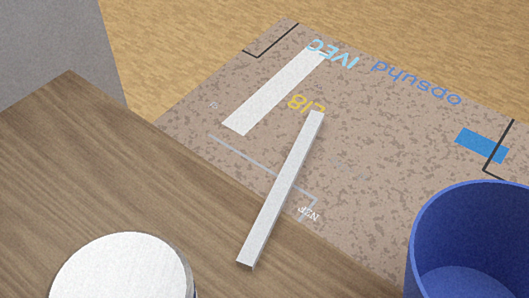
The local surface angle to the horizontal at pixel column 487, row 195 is 82°.
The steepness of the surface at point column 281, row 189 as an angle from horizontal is 0°.
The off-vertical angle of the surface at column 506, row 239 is 10°.
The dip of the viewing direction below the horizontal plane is 50°.
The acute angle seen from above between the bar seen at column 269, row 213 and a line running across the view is 67°.
